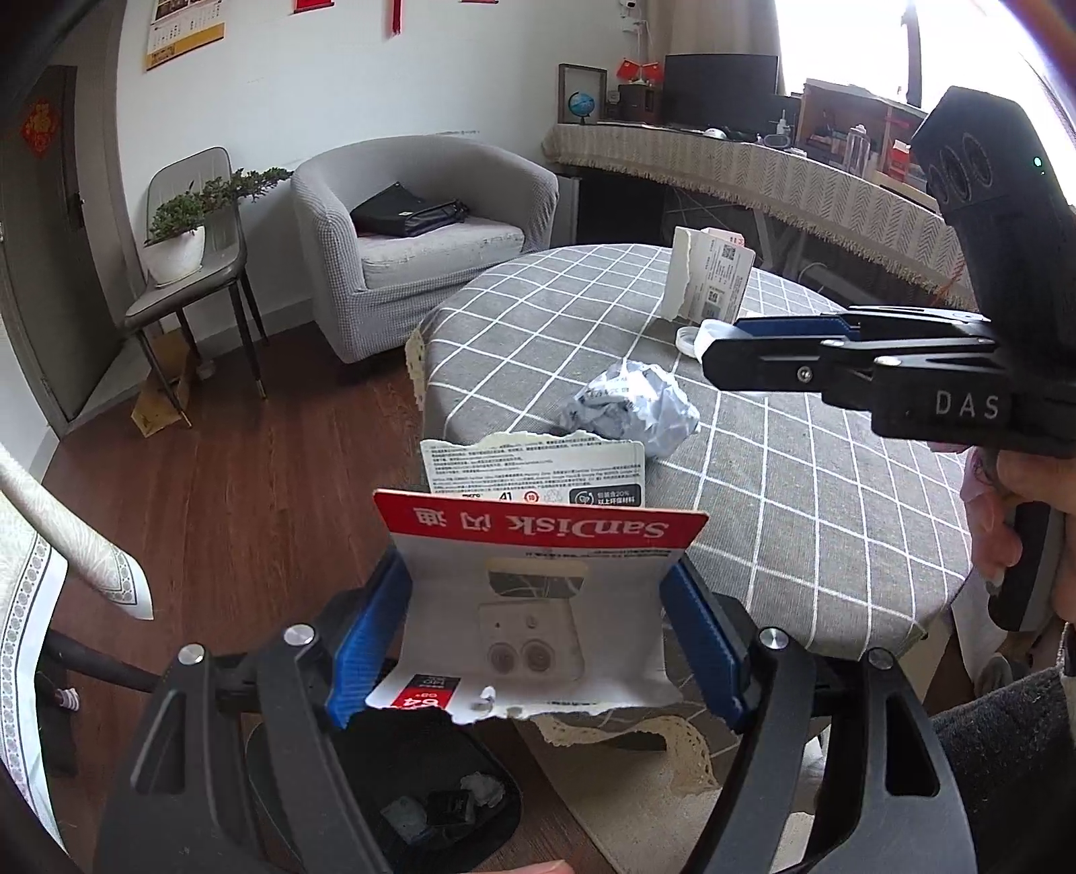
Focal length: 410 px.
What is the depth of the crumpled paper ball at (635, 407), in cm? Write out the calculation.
Actual size ~ 5.7 cm
Edges: (577, 391), (698, 425)
Size in pixels = sqrt((698 - 577)**2 + (425 - 391)**2) = 126 px
Distance = focal length * actual size / size in pixels = 410 * 5.7 / 126 = 18.5 cm
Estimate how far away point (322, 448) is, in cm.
93.0
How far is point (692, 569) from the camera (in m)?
0.097
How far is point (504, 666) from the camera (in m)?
0.100
